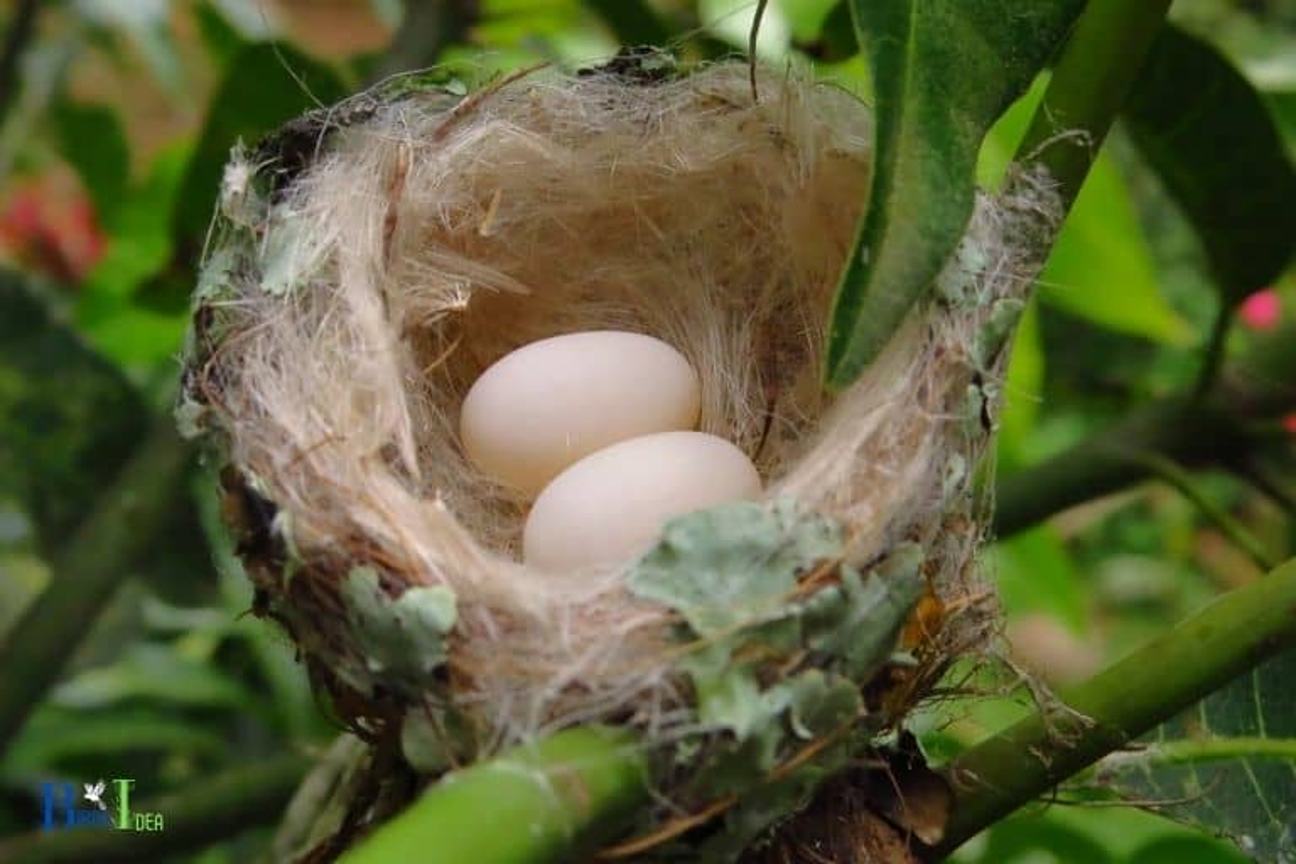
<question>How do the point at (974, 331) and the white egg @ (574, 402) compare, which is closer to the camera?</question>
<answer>point at (974, 331)</answer>
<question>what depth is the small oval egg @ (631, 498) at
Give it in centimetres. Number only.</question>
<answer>12.9</answer>
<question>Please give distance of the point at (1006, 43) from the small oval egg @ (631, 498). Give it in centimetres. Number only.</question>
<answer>3.6</answer>
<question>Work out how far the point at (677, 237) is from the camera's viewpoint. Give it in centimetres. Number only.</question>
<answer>14.5</answer>
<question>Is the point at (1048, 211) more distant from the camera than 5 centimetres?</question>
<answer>yes</answer>
